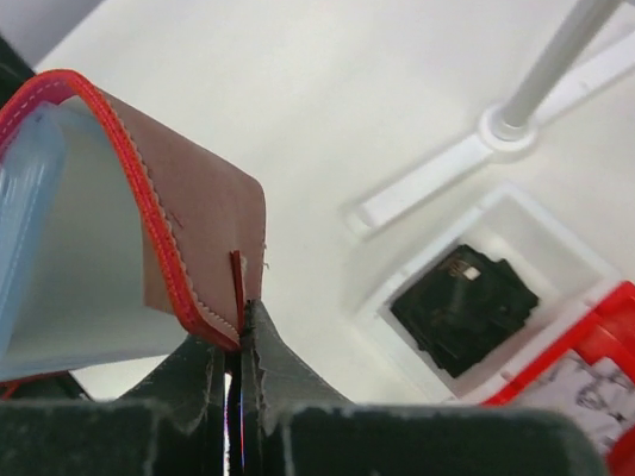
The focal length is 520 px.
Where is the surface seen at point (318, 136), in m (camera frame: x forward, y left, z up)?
(0.581, 0.001, 0.113)

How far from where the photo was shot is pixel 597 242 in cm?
53.4

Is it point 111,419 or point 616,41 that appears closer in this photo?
point 111,419

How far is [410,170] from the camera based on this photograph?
0.564 m

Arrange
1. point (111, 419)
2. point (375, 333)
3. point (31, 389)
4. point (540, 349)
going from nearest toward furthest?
point (111, 419) → point (540, 349) → point (375, 333) → point (31, 389)

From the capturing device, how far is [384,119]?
0.584m

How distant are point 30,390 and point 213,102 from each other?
1.260ft

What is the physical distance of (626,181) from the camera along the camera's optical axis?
21.74 inches

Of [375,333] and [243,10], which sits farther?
[243,10]

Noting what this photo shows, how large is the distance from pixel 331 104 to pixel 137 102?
0.234 m

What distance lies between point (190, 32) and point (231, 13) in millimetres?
57

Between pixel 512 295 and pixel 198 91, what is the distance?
1.340ft

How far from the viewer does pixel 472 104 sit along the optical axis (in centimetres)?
58.4

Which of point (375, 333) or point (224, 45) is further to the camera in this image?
point (224, 45)

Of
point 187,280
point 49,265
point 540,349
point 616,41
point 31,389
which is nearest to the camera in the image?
point 187,280

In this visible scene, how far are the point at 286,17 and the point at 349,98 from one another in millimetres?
138

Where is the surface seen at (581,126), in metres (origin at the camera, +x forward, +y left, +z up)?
(0.571, -0.266, 0.113)

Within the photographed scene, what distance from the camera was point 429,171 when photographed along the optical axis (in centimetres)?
54.3

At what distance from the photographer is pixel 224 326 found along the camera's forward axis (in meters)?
0.101

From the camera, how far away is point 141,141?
0.103 metres

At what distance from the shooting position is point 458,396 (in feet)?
1.481

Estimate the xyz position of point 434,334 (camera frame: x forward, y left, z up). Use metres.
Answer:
(0.497, -0.106, -0.090)
